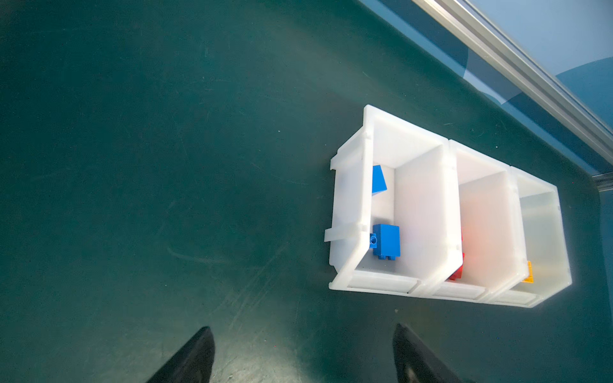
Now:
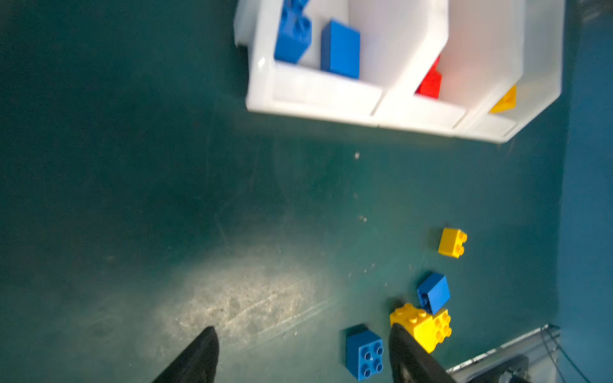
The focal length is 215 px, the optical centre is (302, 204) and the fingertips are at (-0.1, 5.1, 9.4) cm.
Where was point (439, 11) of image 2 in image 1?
[455, 247]
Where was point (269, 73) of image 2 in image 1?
[349, 276]
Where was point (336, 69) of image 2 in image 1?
[387, 268]
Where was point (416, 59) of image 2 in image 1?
[442, 269]
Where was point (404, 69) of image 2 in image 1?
[434, 272]
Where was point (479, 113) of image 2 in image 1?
[497, 293]
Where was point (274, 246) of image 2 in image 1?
out of view
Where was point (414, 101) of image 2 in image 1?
[442, 285]
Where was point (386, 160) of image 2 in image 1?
[418, 314]
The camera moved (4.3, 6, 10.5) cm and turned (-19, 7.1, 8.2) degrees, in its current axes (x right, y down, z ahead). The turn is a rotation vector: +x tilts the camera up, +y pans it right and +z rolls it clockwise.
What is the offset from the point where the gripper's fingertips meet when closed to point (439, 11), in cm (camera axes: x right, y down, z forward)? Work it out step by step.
Match in image 1: (455, 247)
Lens distortion: small, but non-square pixels can throw off triangulation
Estimated depth: about 14.1 cm
Right of the camera: about 9.0 cm
Down from the camera: about -11.9 cm
From the fingertips = (right, down, depth) - fingertips = (9.0, -11.9, 14.1) - (-0.1, 5.1, 9.4) = (9.1, -17.0, 4.7) cm
Between the fingers? no
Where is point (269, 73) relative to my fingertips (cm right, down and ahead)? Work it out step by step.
Match in image 1: (349, 276)
Lens distortion: small, but non-square pixels can throw off triangulation
Estimated depth: about 12.7 cm
Right of the camera: about -2.0 cm
Down from the camera: about -7.3 cm
From the fingertips = (right, down, depth) - fingertips = (-2.0, -7.3, 12.7) - (-0.1, 5.1, 9.4) = (-1.9, -12.4, 3.3) cm
Between the fingers? no
